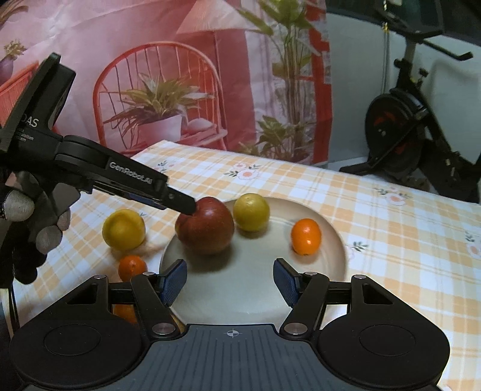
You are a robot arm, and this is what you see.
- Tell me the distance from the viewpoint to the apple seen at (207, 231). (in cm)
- About 22.2 centimeters.
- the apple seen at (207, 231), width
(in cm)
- I'd put it at 5.9 centimeters.
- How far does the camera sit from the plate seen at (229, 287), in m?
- Its depth is about 0.223 meters.
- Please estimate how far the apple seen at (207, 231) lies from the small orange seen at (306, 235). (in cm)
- roughly 10.3 centimeters
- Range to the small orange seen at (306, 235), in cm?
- Estimated at 22.7 centimeters.
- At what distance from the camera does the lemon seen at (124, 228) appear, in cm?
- Depth: 25.9 centimeters.
